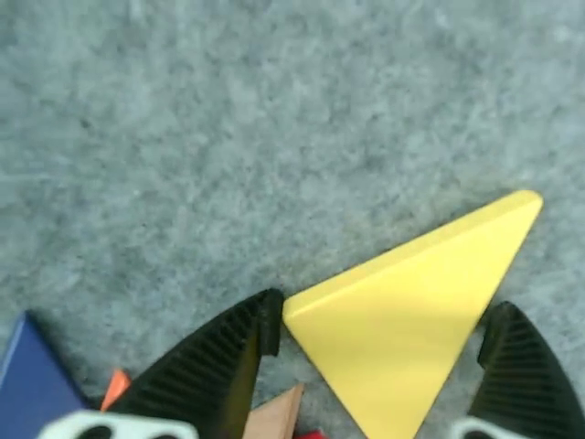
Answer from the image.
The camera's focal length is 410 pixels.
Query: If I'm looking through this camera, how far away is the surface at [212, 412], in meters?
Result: From where the picture was taken, the surface at [212, 412] is about 0.079 m away.
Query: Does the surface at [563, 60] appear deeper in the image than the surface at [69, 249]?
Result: no
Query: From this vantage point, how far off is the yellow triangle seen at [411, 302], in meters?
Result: The distance from the camera to the yellow triangle seen at [411, 302] is 0.102 m.
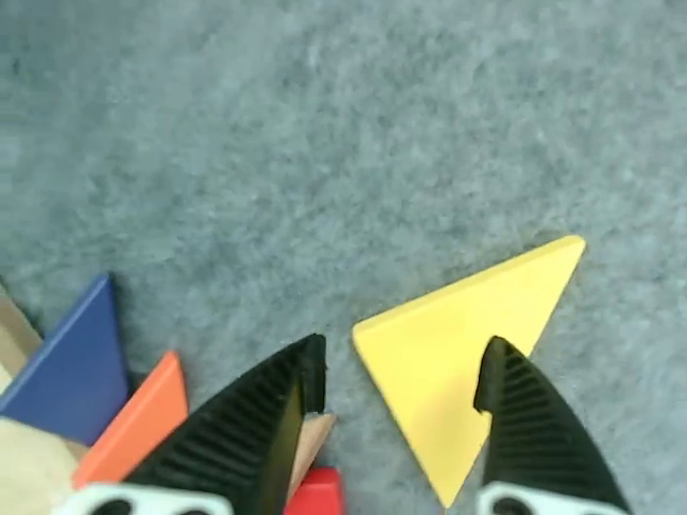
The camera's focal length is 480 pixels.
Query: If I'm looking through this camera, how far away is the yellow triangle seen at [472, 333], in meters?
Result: From where the picture was taken, the yellow triangle seen at [472, 333] is about 0.138 m away.
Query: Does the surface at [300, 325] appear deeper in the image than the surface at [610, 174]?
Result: yes
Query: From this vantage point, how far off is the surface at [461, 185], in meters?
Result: The distance from the camera to the surface at [461, 185] is 0.133 m.
